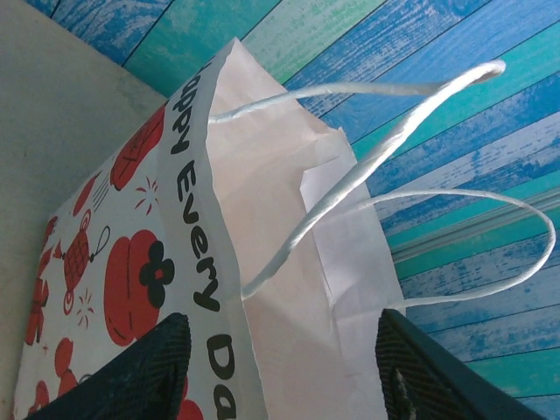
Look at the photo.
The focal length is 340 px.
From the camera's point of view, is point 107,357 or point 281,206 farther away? point 281,206
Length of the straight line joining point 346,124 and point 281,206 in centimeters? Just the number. 38.8
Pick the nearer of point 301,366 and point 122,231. point 122,231
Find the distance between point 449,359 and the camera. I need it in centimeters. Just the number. 6.5
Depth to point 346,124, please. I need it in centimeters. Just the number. 61.7
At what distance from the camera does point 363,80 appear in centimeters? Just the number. 54.3
